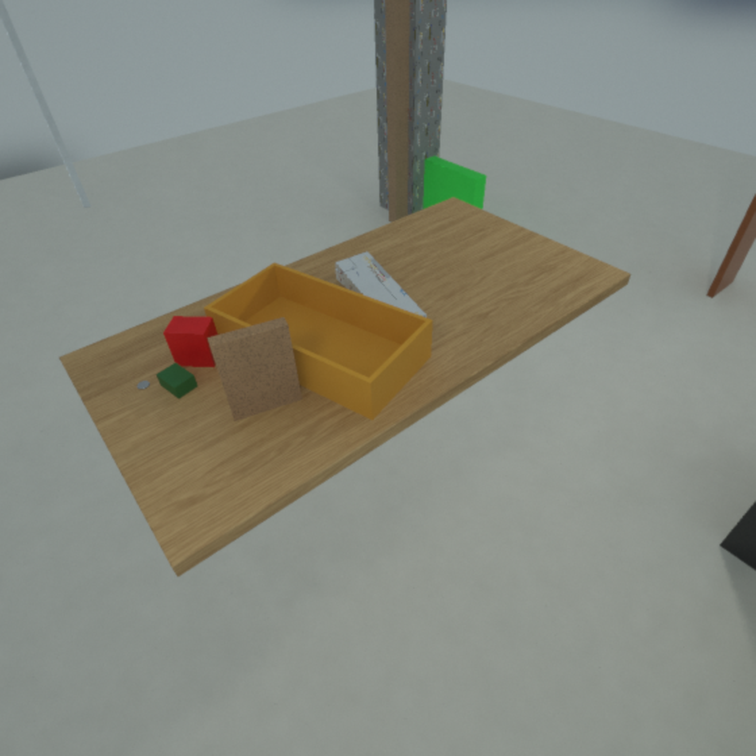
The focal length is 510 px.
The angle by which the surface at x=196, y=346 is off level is 90 degrees.
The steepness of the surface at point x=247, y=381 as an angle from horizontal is 90 degrees.
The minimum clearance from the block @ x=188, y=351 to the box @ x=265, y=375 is 12.5 cm.
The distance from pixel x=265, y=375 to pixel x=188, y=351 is 19.6 cm.
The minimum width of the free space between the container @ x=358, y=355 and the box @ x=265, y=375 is 1.4 cm.
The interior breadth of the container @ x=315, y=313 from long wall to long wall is 16.6 cm.
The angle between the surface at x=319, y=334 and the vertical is 90 degrees.
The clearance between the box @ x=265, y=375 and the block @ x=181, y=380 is 9.6 cm.
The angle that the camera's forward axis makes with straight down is 47 degrees.
